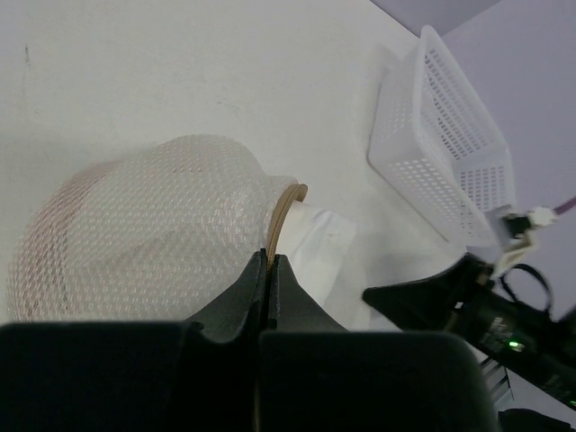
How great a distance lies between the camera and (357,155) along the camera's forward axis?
51.9cm

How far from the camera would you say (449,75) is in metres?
0.607

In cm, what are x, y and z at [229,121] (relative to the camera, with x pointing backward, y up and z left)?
(-37.0, 10.1, 6.0)

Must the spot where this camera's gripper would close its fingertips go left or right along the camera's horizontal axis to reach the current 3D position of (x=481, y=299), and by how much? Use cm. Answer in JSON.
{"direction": "right", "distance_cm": 18.5}

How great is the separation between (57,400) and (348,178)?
479 millimetres

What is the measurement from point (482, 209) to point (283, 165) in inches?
18.68

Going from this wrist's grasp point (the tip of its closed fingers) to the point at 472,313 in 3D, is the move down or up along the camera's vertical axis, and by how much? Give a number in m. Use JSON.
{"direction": "down", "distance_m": 0.069}

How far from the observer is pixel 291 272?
120 mm

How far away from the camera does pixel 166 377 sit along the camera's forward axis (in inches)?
1.28

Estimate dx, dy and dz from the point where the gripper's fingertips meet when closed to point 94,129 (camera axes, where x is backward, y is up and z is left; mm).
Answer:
(-126, 88, 146)

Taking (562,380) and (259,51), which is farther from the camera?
(259,51)

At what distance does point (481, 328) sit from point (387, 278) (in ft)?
0.615

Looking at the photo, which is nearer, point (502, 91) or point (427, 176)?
point (427, 176)

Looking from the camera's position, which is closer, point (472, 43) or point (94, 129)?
point (94, 129)

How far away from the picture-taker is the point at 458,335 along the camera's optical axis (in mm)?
326

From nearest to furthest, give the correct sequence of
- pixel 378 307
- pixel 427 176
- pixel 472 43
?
pixel 378 307 < pixel 427 176 < pixel 472 43

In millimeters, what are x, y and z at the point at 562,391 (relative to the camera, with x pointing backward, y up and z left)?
(-294, -146, -232)

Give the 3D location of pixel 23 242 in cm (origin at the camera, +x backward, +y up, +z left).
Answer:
(-23.0, -1.6, 17.3)

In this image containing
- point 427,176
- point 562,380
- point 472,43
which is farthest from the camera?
point 472,43

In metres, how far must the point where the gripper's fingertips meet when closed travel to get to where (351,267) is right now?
0.319

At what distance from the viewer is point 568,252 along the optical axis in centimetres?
63.9

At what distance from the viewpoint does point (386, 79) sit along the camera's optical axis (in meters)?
0.593

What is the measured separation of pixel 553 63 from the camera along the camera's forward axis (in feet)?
2.157

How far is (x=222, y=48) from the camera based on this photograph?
38.6 cm

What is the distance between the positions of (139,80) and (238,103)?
0.355 ft

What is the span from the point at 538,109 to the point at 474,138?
0.410 feet
